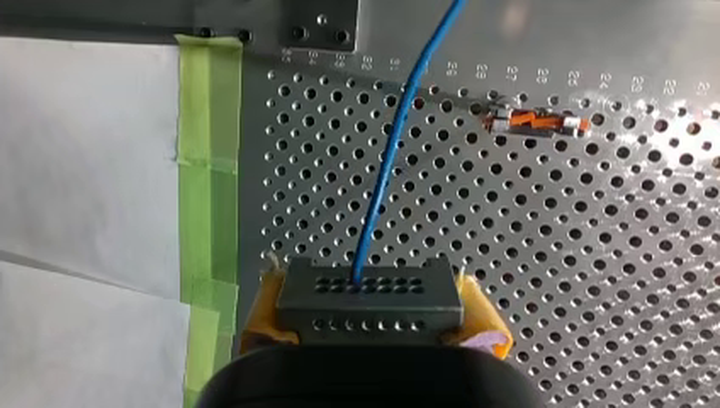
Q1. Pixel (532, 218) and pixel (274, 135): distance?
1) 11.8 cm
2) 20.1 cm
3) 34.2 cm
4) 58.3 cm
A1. 2) 20.1 cm

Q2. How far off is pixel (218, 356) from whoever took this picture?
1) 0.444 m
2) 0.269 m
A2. 1) 0.444 m

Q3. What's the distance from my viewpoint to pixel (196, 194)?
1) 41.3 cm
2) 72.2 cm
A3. 1) 41.3 cm

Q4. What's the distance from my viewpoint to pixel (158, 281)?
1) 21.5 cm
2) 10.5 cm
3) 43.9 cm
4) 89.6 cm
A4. 3) 43.9 cm

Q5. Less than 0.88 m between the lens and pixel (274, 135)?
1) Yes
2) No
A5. 1) Yes

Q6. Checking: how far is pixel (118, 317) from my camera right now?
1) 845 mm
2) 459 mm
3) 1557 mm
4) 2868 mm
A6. 2) 459 mm

